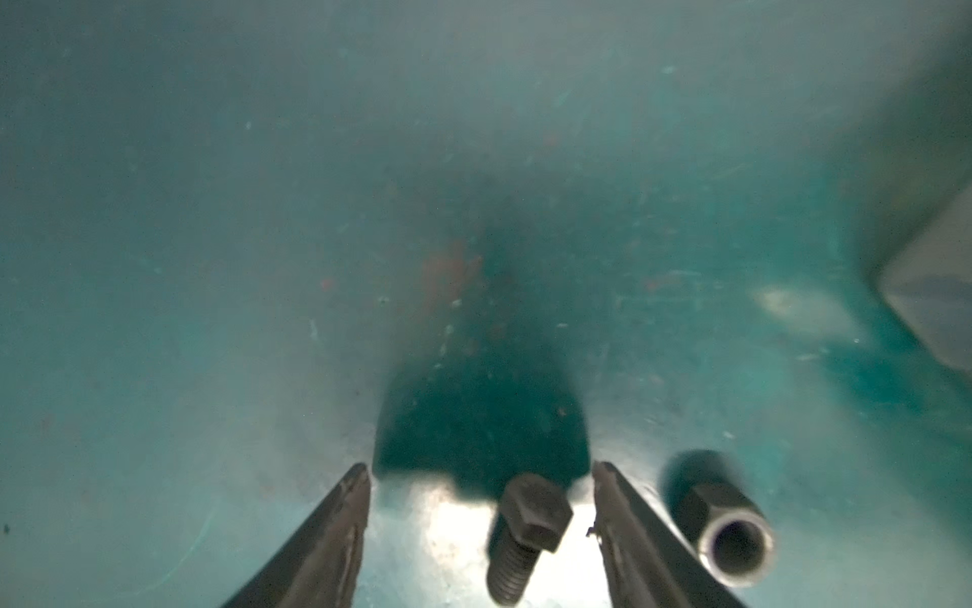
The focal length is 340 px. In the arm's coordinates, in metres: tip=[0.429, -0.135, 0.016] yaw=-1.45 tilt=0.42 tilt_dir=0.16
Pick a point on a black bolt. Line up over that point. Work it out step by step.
Black bolt: pixel (525, 531)
Going straight down, the gripper lands at: (479, 474)
Offset right in the image ~ 0.012 m
Offset up in the image ~ -0.007 m
Image right, in the arm's axes = (cos(yaw), sin(yaw)) = (cos(-1.45), sin(-1.45)) = (0.121, -0.993)
Image up, in the arm's axes = (-sin(yaw), cos(yaw)) = (0.993, 0.121)
Move = offset right * image right + offset up * image up = 0.012 * (0.121, -0.993) + (-0.007) * (0.993, 0.121) = (-0.005, -0.013) m
Target = tip + move = (0.429, -0.135) + (-0.005, -0.013) = (0.424, -0.148) m
Distance to move = sqrt((-0.005)**2 + (-0.013)**2) = 0.014 m
Lined up before the move (within 0.02 m)? 0.014 < 0.02, so yes
